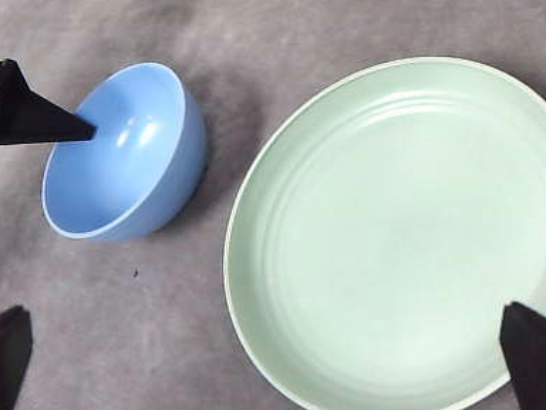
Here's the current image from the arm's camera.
The distance from the camera to the green plate located at column 410, row 237 is 13.5 inches.
Subtracting the depth of the surface at column 504, row 218 from that of the surface at column 296, row 101 gives 4.4 inches.
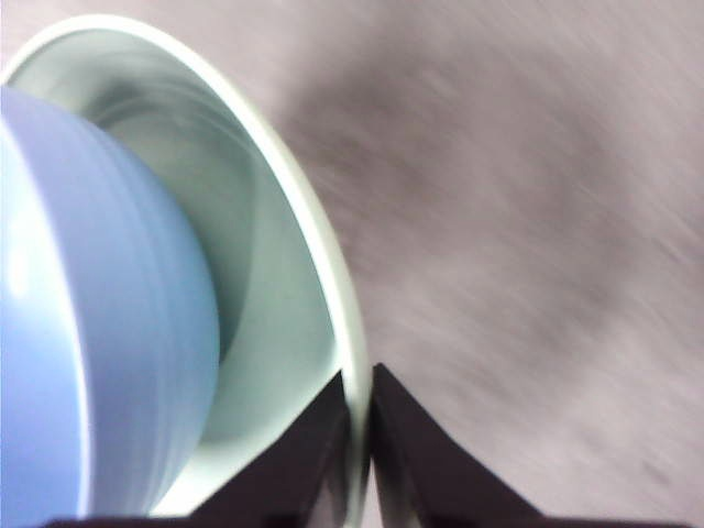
The distance from the camera to the green plate located at column 331, row 276 is 4.3 inches.
Subtracting the depth of the surface at column 239, row 179 from that of the surface at column 604, row 227 gives 1.9 inches.
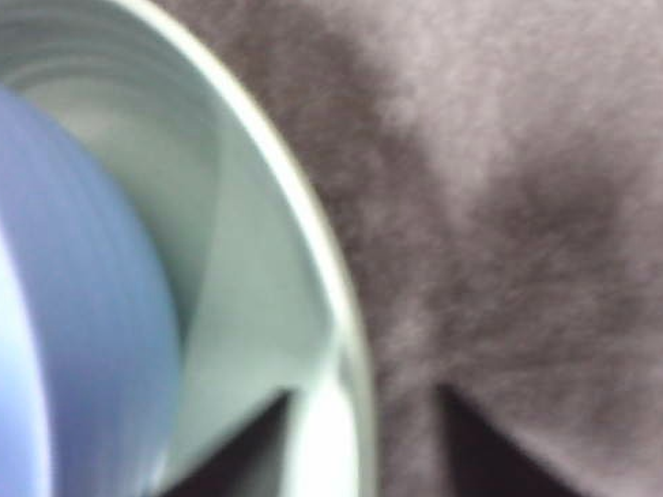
The distance from the camera to the plate located at column 271, row 247 is 4.7 inches.
